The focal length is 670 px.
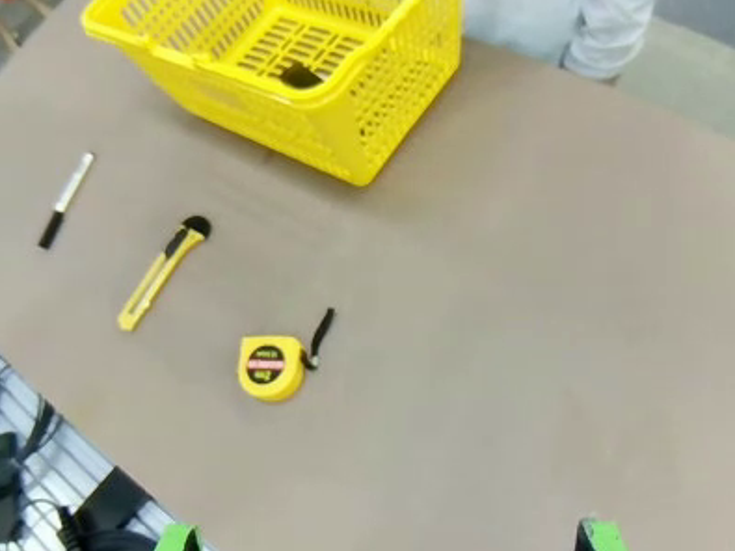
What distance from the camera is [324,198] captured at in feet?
2.274

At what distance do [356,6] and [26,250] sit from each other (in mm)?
498

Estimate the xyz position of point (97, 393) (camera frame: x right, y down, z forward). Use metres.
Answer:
(-0.283, 0.120, 0.662)

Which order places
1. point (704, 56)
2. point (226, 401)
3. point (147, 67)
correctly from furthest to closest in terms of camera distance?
point (704, 56) → point (147, 67) → point (226, 401)

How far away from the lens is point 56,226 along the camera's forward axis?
2.538 feet

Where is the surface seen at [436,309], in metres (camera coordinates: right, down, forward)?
(0.062, 0.031, 0.610)

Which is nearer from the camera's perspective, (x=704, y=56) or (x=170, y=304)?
(x=170, y=304)

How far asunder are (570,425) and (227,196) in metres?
0.429

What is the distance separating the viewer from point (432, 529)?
0.526 m

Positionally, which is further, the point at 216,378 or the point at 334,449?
the point at 216,378

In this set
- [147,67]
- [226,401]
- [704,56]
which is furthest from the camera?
[704,56]

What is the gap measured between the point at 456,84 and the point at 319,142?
0.198 meters

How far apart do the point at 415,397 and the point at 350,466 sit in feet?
0.271

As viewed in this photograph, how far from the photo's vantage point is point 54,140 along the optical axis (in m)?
0.854

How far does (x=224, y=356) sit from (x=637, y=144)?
0.460m

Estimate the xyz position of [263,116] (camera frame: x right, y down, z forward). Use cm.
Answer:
(-9.9, -15.2, 62.9)

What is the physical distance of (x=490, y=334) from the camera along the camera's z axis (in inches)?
23.15

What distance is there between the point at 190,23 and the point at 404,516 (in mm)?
595

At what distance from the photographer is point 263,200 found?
71.2 centimetres

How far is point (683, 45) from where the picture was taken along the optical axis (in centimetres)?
178.8

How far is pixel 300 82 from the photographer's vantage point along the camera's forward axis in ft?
2.358

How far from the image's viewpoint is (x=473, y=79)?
0.717 m

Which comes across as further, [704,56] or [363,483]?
[704,56]
